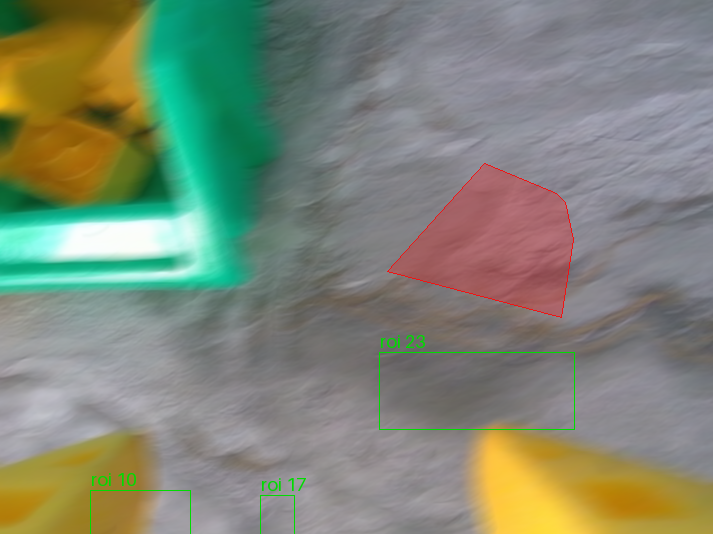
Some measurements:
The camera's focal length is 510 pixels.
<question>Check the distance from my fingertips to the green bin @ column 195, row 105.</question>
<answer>approx 8.4cm</answer>
